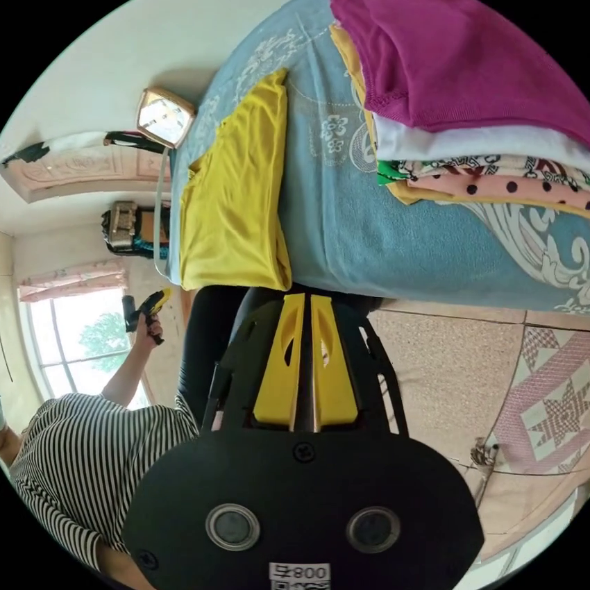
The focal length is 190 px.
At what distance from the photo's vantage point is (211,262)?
17.81 inches

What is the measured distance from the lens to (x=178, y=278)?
909mm

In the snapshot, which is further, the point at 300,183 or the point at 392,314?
the point at 392,314

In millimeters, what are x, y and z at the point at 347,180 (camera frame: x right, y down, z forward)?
(50, -113, 167)

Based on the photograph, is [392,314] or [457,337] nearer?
[457,337]

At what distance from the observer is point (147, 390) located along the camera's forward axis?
8.676 feet

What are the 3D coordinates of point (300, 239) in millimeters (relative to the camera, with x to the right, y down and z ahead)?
(6, -65, 220)

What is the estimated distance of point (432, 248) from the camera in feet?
0.400

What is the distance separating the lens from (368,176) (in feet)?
0.494

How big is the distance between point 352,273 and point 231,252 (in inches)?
9.98

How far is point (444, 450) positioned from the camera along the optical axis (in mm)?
492

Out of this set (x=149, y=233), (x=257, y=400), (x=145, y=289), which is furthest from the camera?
(x=145, y=289)

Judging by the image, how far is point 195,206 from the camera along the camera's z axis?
55.6cm

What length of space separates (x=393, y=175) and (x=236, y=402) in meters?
0.146

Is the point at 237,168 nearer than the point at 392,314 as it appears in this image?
Yes

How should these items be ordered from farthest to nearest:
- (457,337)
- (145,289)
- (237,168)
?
(145,289)
(457,337)
(237,168)

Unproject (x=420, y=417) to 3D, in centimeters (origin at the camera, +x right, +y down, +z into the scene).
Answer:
(51.3, 50.1, 59.1)

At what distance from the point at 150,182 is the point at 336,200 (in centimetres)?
250.1

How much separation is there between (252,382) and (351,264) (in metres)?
0.147

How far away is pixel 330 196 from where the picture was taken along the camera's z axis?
7.17 inches

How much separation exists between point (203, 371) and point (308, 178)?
19.84 inches

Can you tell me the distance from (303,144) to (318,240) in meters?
0.137

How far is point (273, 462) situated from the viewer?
0.040 m
